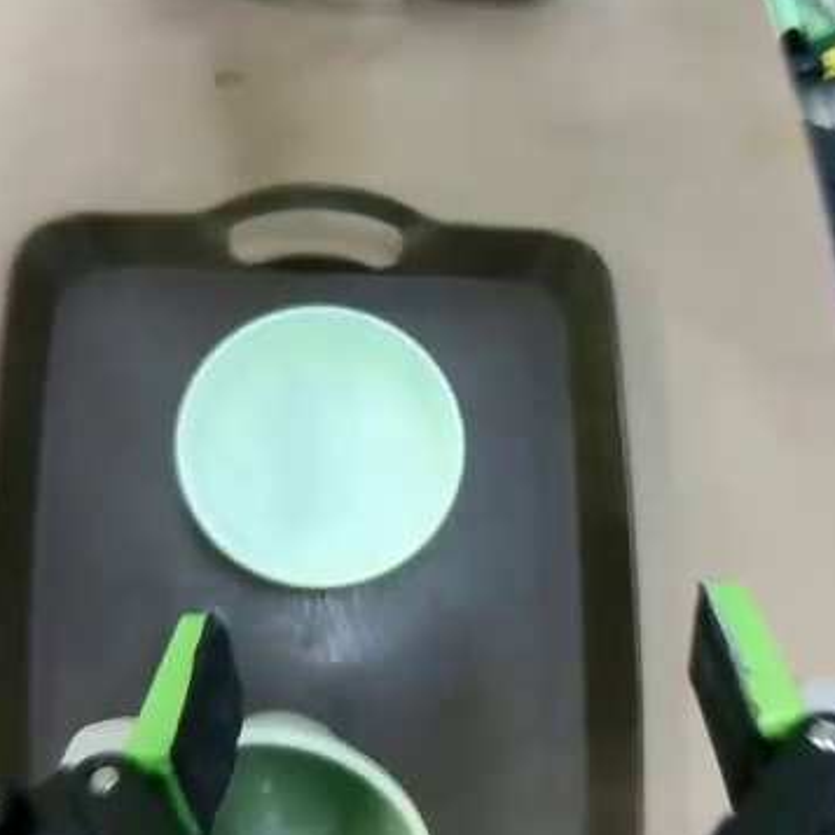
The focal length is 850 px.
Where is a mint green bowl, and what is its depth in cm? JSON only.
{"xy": [321, 447], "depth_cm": 33.6}
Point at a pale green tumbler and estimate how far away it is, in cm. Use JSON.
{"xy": [312, 819], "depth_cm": 32.6}
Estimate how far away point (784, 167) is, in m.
0.481
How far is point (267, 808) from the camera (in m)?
0.326
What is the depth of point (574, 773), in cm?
35.0
